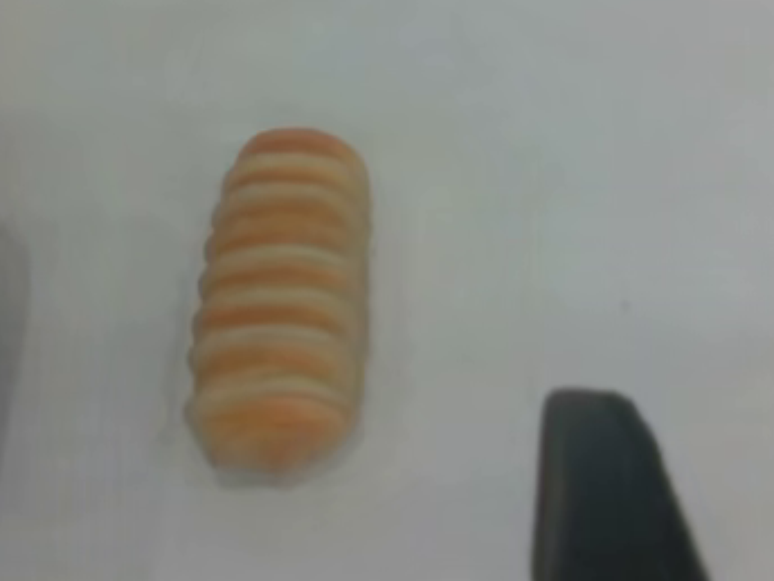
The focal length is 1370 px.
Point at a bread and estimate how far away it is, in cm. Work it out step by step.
Position in the image: (280, 296)
Edges: (271, 478), (294, 130)
Size in the image = sqrt((294 - 271)**2 + (478 - 130)**2) = 349 px
Real size ~ 13.8 cm
Depth = focal length * real size / size in the image = 1370 * 13.8 / 349 = 54.2 cm
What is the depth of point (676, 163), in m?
0.57
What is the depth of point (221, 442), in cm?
47.5
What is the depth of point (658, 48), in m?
0.61
